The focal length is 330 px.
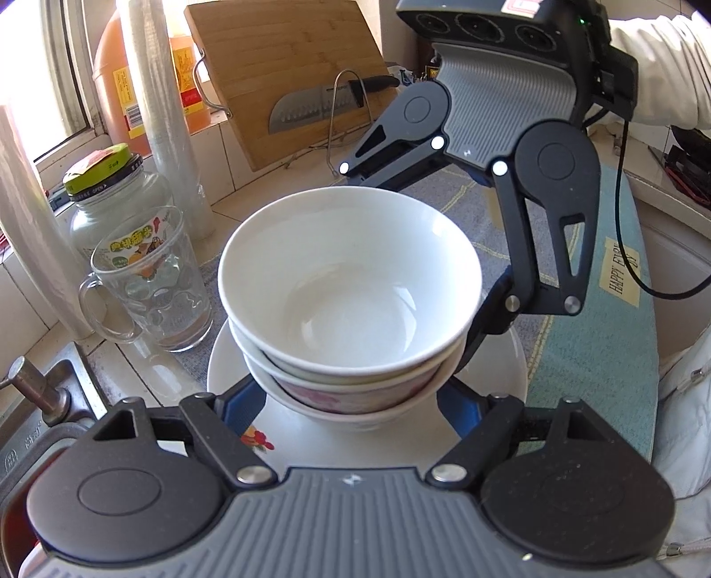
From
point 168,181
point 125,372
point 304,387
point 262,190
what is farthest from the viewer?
point 262,190

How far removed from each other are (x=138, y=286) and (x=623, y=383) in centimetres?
35.7

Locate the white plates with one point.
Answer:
(502, 383)

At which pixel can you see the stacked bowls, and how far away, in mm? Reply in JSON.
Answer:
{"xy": [351, 289], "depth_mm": 165}

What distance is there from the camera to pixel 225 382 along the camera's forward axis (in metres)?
0.17

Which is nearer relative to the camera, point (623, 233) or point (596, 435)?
point (596, 435)

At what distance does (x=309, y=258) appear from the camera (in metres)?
0.16

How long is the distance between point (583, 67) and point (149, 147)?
403mm

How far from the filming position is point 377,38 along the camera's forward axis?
0.56 m

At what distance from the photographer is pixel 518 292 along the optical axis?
0.13 m

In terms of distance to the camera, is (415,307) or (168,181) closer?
(415,307)

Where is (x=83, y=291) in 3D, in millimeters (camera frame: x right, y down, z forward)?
(-206, -6, 192)

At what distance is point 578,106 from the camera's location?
103mm

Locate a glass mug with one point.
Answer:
[151,280]

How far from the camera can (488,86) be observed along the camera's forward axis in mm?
133

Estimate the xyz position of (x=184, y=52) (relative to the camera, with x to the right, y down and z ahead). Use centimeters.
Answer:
(-20.8, -30.6, 28.6)

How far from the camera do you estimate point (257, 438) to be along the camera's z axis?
0.519ft

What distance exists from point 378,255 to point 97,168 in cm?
24.3

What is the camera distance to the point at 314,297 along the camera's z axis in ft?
0.53

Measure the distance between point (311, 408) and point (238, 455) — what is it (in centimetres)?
5.0
